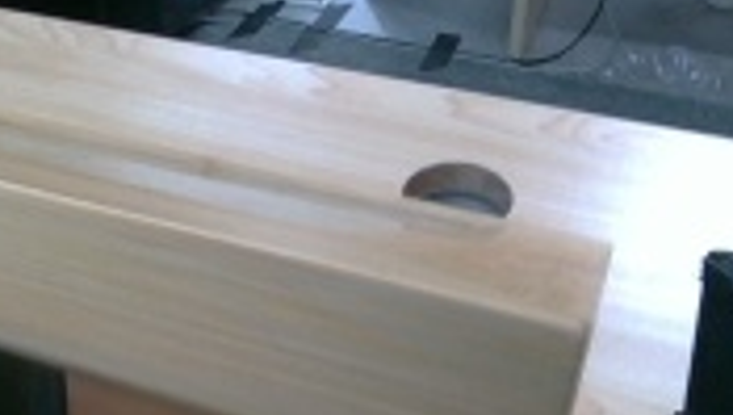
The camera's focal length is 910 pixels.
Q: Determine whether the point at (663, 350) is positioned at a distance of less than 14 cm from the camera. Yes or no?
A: No.
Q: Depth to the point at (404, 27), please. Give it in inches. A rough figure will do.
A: Approximately 74 in.
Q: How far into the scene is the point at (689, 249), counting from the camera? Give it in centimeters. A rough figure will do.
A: Approximately 39 cm.
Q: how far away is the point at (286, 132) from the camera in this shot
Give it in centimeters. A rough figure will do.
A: Approximately 46 cm.
